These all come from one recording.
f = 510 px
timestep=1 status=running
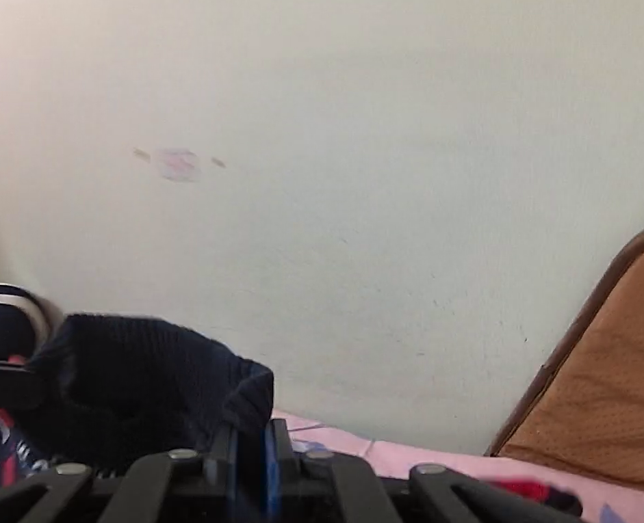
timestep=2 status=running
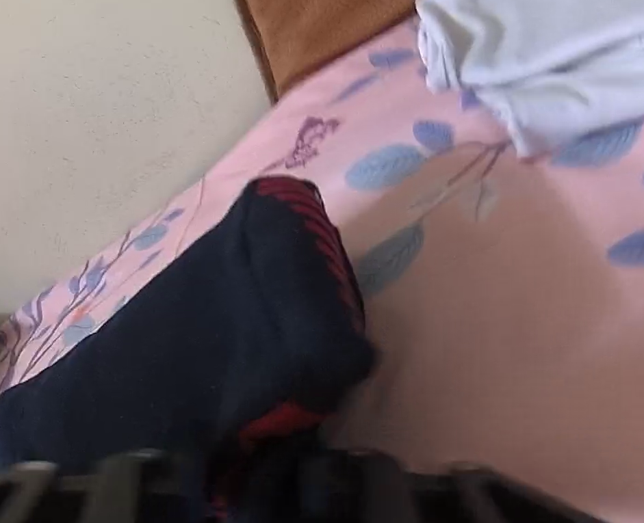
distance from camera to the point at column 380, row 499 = 0.077m
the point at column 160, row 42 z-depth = 0.380m
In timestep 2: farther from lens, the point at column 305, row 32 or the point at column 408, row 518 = the point at column 305, row 32
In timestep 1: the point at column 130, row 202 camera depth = 0.460m
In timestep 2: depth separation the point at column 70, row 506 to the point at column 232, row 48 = 0.304m
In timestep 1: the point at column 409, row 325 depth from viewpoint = 0.344m
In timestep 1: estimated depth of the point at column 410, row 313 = 0.343m
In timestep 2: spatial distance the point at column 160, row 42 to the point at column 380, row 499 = 0.400m
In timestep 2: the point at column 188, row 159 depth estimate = 0.423m
